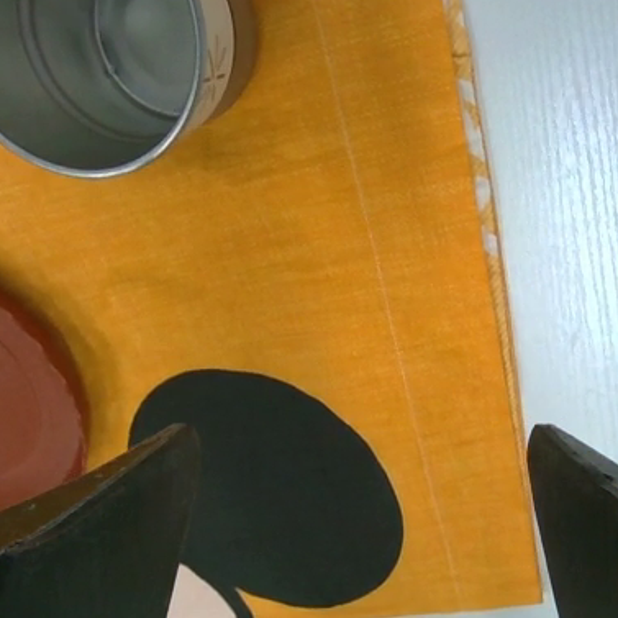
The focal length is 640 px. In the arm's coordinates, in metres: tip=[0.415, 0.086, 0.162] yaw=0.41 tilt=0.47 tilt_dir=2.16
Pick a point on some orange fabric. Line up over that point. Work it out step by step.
Orange fabric: at (299, 245)
Where the gripper would land: (395, 267)
Error right in the picture: about -0.041 m
Error up in the picture: about 0.008 m
Picture right, in the arm's axes = (cos(yaw), sin(yaw)) = (cos(0.41), sin(0.41)) = (0.917, 0.399)
Picture up, in the arm's axes = (-sin(yaw), cos(yaw)) = (-0.399, 0.917)
Move = error right * picture right + error up * picture up = -0.041 * (0.917, 0.399) + 0.008 * (-0.399, 0.917) = (-0.041, -0.009) m
Goal = tip + move = (0.415, 0.086) + (-0.041, -0.009) = (0.374, 0.077) m
Distance to move = sqrt((-0.041)^2 + (-0.009)^2) = 0.042 m
Already lined up (within 0.02 m)? 0.042 >= 0.02, so no
